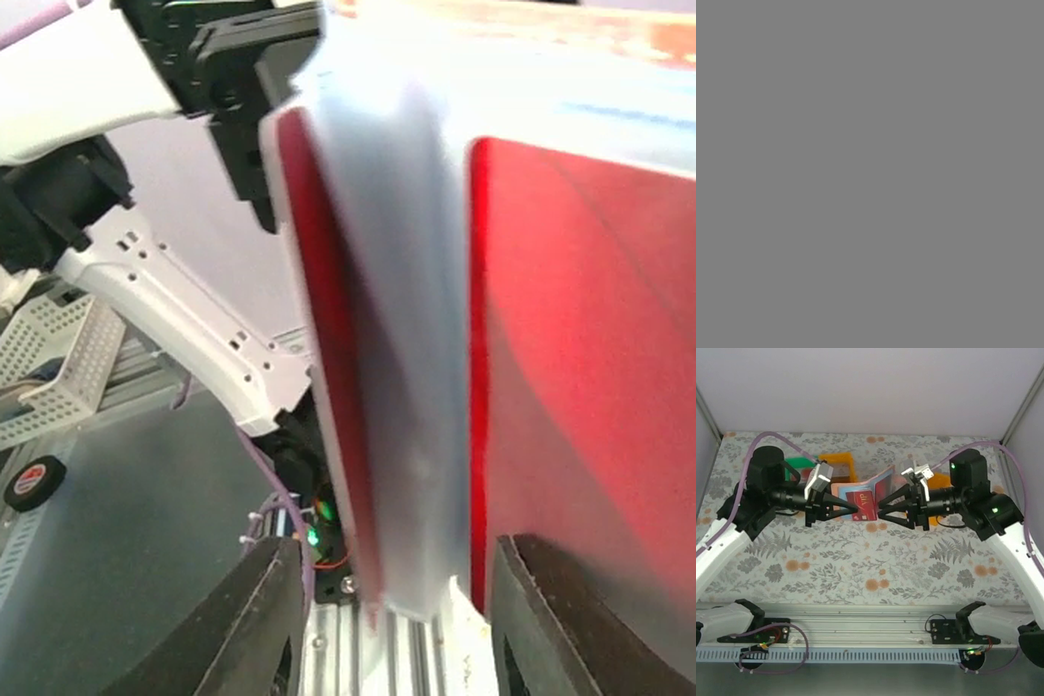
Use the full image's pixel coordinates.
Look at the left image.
### How far must I translate sideways so my jaws align with the red card at (657, 408)? Reply in plain English.
Estimate: 3.1 cm right.

### How far away from the fingertips is the pale sleeve at (389, 408)? Reply in plain English.
approx 2.4 cm

### What vertical offset, in the gripper frame, lies between the red card at (657, 408) and the gripper's approach axis? Reply in plain English.
You need 3.0 cm up.

